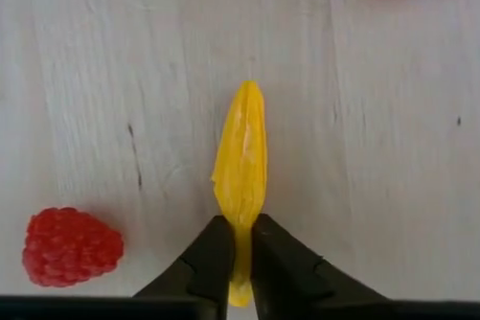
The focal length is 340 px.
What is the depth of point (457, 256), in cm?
9.7
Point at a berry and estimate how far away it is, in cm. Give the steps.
Location: (72, 252)
Opposite edges: (25, 247), (122, 247)
Size in the image = 122 − 25 = 97 px
Actual size ≈ 2.4 cm
Depth = focal length × actual size ÷ size in the image = 340 × 2.4 ÷ 97 = 8.4 cm
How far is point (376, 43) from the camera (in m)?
0.096
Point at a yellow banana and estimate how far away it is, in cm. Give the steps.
Location: (240, 172)
Opposite edges: (238, 90), (238, 305)
Size in the image = 305 − 90 = 215 px
Actual size ≈ 6.1 cm
Depth = focal length × actual size ÷ size in the image = 340 × 6.1 ÷ 215 = 9.6 cm
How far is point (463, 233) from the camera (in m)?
0.096
